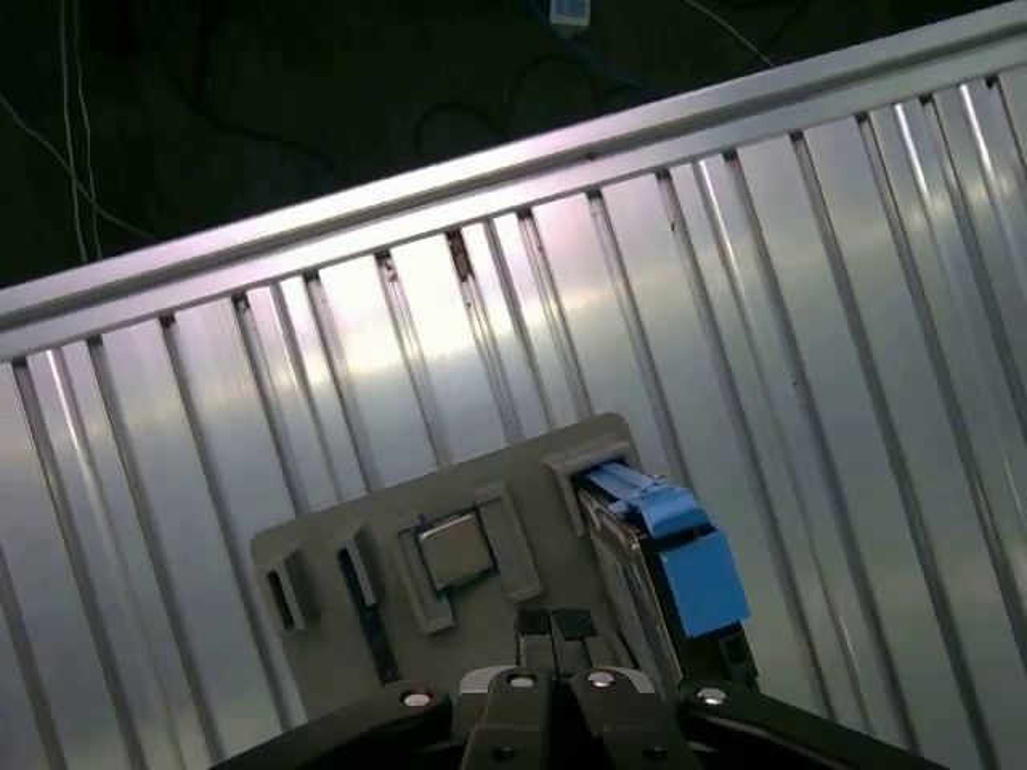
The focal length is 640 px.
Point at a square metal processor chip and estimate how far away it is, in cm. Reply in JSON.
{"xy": [458, 551], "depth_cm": 32.4}
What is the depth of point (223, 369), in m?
0.339
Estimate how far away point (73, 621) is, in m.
0.332
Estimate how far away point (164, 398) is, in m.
0.337
